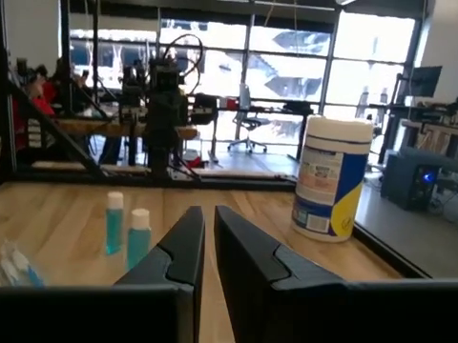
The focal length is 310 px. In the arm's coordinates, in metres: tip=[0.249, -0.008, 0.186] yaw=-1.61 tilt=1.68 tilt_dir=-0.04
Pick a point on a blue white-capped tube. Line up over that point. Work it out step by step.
Blue white-capped tube: at (21, 262)
Going straight down, the gripper lands: below the image
Error right in the image ≈ -0.219 m
Error up in the image ≈ 0.270 m
Image right, in the arm's axes = (cos(yaw), sin(yaw)) = (cos(-1.61), sin(-1.61)) = (-0.039, -0.999)
Image up, in the arm's axes = (-sin(yaw), cos(yaw)) = (0.999, -0.039)
Move = error right * image right + error up * image up = -0.219 * (-0.039, -0.999) + 0.270 * (0.999, -0.039) = (0.278, 0.208) m
New position = tip + move = (0.249, -0.008) + (0.278, 0.208) = (0.527, 0.200) m
Distance to move = sqrt(0.278^2 + 0.208^2) = 0.347 m
Lined up to begin with (within 0.02 m)? 0.347 >= 0.02, so no
